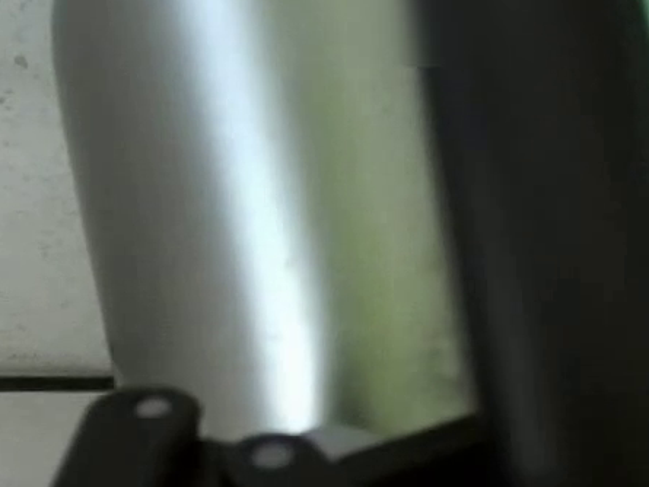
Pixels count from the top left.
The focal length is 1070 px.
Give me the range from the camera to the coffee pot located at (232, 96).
186 millimetres

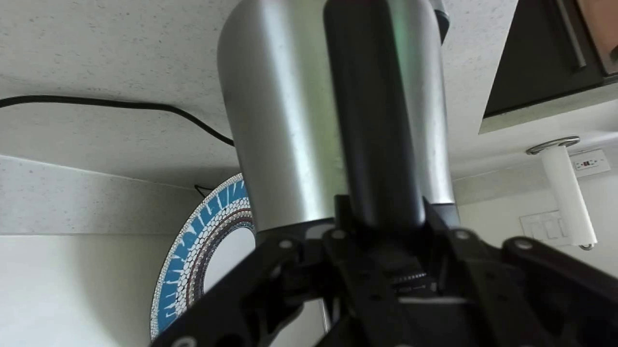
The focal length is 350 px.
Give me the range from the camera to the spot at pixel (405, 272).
139 millimetres

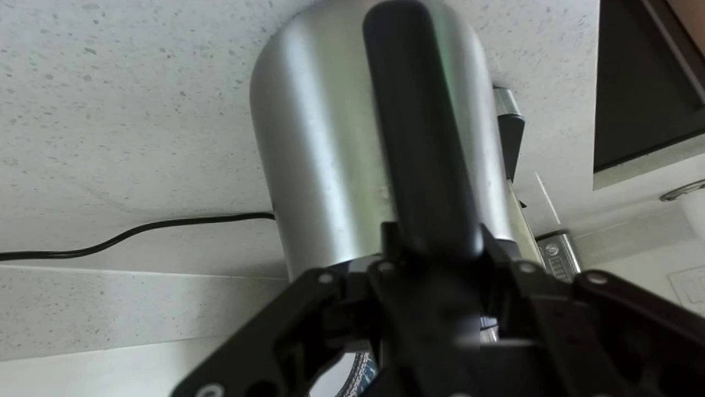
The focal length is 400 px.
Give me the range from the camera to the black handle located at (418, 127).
145 millimetres

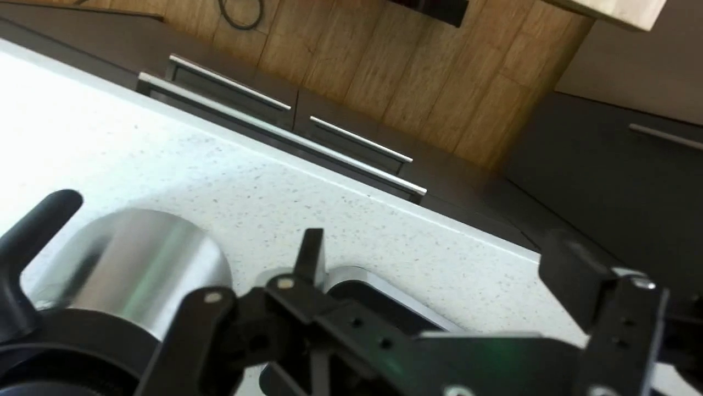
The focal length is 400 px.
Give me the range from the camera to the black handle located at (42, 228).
268 millimetres

